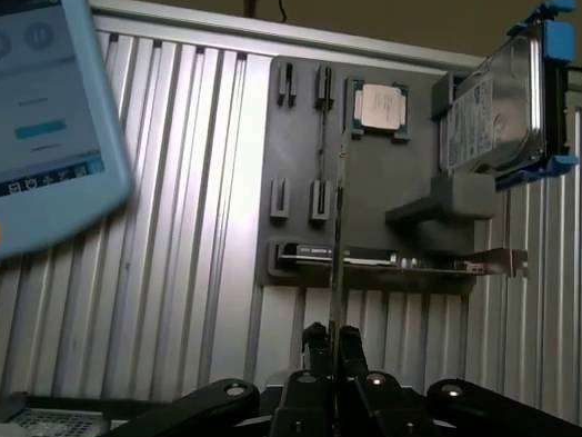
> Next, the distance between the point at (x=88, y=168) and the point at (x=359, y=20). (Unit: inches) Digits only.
47.1
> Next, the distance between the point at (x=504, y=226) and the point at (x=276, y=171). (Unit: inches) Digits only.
9.2
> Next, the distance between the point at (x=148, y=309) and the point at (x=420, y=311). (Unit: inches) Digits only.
9.8
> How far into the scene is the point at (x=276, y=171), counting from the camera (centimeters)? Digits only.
40.0
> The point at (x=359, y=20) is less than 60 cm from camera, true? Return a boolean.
false
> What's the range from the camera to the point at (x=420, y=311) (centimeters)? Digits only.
41.1
